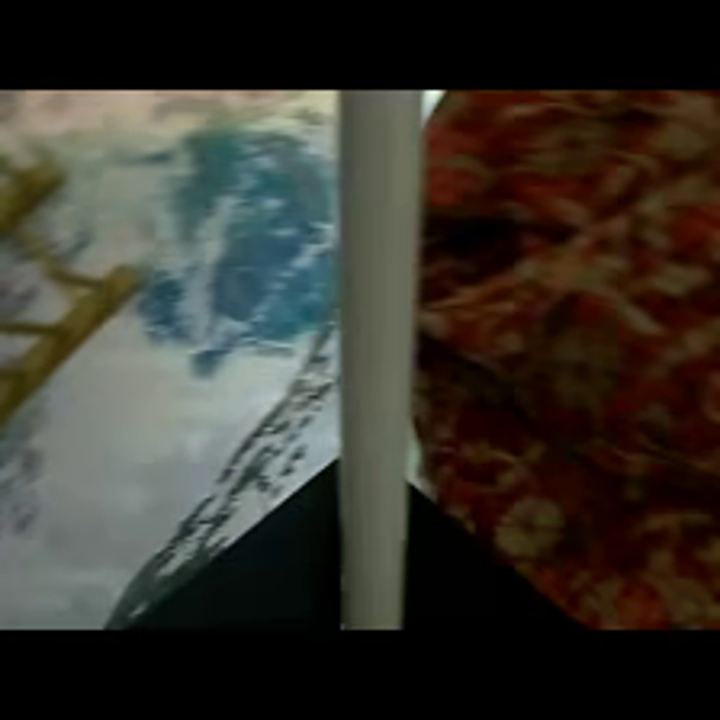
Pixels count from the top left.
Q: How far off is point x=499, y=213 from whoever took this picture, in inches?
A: 18 inches
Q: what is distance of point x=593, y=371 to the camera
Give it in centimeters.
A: 41 centimeters
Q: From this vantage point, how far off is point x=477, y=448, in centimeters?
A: 46 centimeters
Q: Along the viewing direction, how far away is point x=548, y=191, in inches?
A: 17 inches
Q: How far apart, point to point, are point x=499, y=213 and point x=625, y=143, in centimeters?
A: 8 centimeters
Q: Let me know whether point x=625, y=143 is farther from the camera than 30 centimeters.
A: yes
